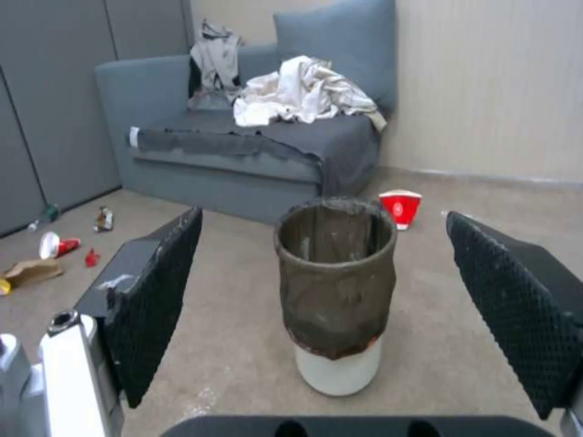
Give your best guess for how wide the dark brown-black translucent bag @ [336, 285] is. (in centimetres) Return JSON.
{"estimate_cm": 22.0}
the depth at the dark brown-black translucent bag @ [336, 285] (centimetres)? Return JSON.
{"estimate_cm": 50.6}
